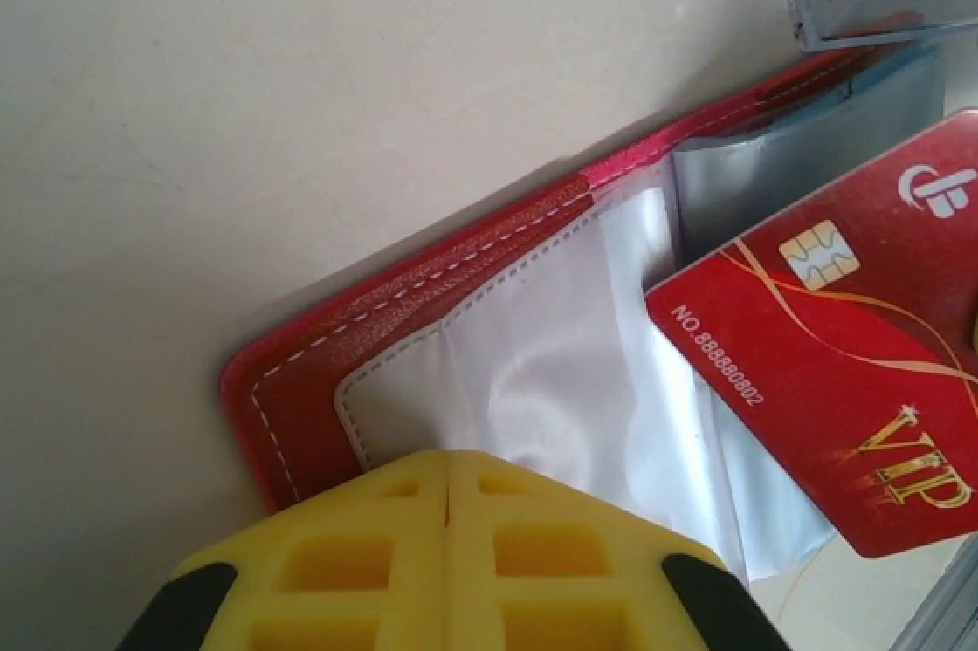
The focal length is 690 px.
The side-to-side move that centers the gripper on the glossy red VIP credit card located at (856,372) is 6.7cm right.
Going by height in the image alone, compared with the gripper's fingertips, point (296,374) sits higher.
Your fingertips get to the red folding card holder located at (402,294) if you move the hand 0.6cm left, 2.6cm up and 0.7cm forward.
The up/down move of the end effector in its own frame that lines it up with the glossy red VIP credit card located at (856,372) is 0.3cm up.
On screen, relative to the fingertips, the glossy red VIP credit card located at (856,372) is higher.
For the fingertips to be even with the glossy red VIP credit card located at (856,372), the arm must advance 2.2cm.
